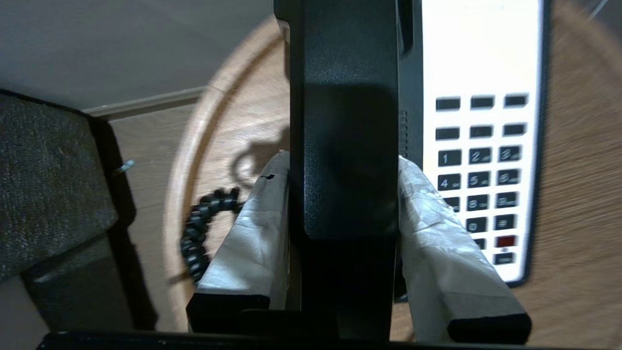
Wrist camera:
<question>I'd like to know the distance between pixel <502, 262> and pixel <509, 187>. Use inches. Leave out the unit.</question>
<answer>2.1</answer>
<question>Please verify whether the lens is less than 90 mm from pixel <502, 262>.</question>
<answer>No</answer>
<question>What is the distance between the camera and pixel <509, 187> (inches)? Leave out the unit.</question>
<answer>8.0</answer>
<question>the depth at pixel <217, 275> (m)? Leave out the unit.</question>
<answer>0.065</answer>
